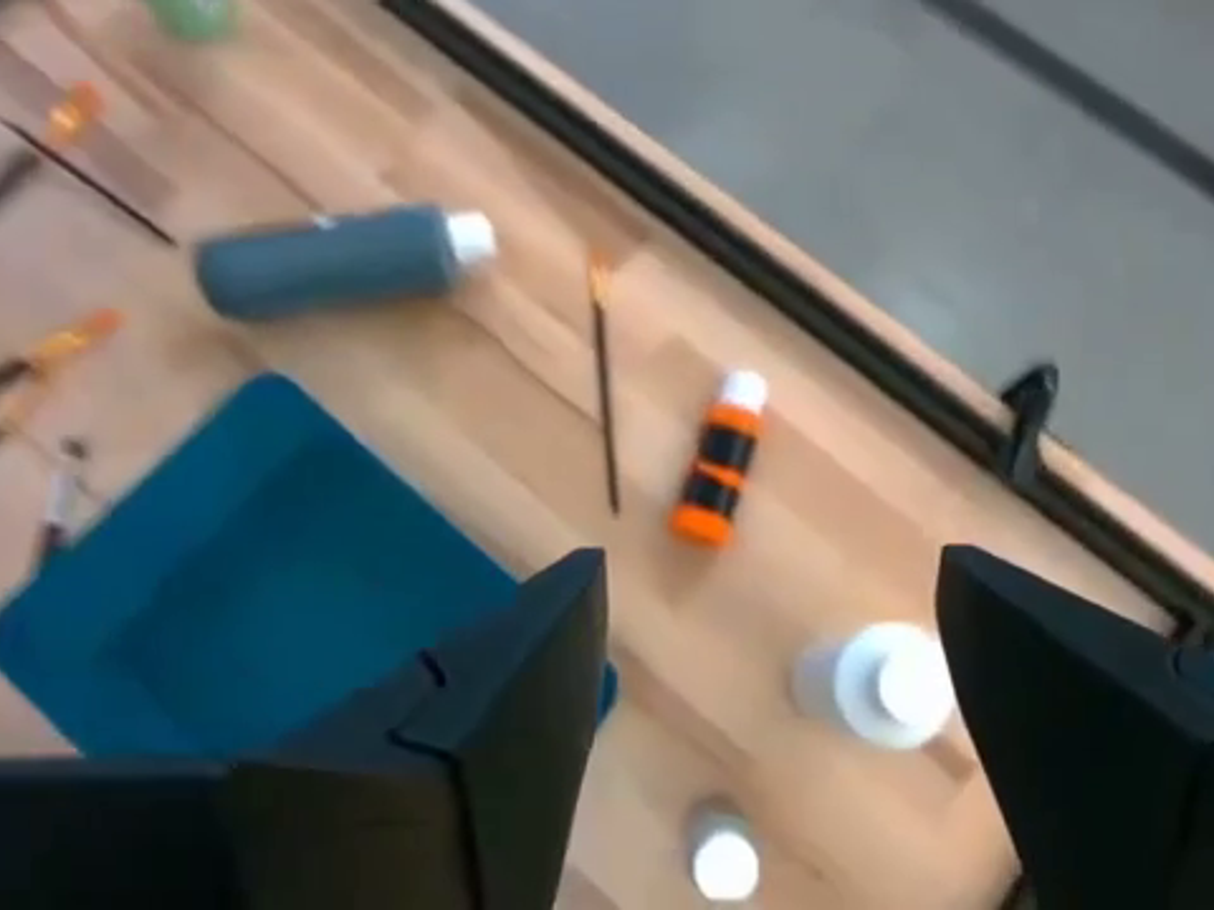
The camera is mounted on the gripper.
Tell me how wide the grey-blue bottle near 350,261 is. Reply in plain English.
It measures about 0.052 m.
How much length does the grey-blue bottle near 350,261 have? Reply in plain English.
Somewhere around 0.167 m.
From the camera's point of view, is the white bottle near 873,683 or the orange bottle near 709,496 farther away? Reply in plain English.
The orange bottle, I'd say.
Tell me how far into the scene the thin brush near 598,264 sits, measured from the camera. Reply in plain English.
Looks like 0.522 m.
